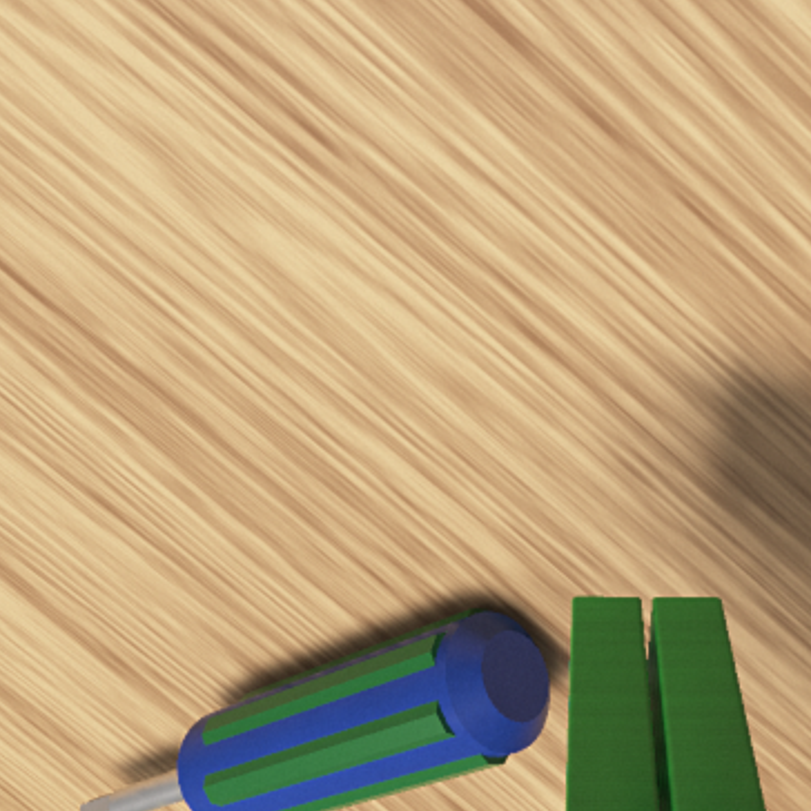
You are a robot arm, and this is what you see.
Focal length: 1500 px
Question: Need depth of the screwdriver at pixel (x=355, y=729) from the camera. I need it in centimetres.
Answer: 18.6

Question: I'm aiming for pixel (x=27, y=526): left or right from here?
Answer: left

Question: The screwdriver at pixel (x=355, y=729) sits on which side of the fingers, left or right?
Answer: left

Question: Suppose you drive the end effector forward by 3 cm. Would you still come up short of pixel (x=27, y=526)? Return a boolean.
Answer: true

